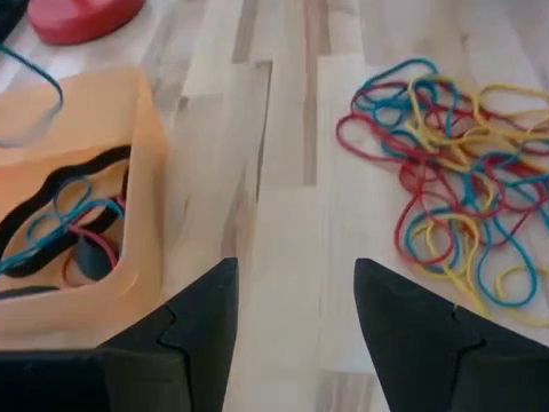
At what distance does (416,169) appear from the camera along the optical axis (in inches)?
10.64

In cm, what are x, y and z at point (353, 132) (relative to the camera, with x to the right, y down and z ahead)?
(6.4, -5.9, 30.1)

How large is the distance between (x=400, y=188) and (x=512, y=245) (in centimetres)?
7.7

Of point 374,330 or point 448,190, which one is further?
point 448,190

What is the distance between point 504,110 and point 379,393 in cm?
23.3

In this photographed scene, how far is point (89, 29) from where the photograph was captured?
1.399ft

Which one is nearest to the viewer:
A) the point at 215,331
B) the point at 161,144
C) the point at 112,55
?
the point at 215,331

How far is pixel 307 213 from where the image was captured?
265mm

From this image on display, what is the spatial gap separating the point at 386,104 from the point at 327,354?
0.672 feet

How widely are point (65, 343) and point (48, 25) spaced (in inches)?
14.93

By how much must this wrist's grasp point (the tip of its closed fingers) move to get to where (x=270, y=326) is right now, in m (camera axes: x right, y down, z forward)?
(-0.010, 0.053, 0.115)

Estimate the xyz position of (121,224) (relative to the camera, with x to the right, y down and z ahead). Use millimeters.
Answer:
(-114, 14, 274)

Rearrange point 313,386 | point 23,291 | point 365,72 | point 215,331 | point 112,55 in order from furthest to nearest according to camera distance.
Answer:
point 112,55 → point 365,72 → point 23,291 → point 313,386 → point 215,331

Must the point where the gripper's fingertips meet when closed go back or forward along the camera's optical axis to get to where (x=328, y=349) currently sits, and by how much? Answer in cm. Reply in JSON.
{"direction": "forward", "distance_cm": 10.4}

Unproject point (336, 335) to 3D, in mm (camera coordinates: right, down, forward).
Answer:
(36, 76, 217)

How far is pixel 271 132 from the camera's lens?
313mm

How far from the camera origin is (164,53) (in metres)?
0.400

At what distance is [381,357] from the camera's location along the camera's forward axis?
0.088 metres

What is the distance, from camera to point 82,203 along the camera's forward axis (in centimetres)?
29.4

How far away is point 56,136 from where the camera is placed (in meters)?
0.320

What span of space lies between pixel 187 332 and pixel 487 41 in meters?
0.384

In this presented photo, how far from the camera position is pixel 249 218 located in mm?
269

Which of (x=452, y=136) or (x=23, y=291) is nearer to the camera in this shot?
(x=23, y=291)

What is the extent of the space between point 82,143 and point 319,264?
23.9 cm

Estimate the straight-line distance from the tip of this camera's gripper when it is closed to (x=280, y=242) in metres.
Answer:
0.146

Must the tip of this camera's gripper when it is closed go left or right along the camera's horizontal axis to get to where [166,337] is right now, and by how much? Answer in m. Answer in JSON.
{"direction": "left", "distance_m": 0.025}
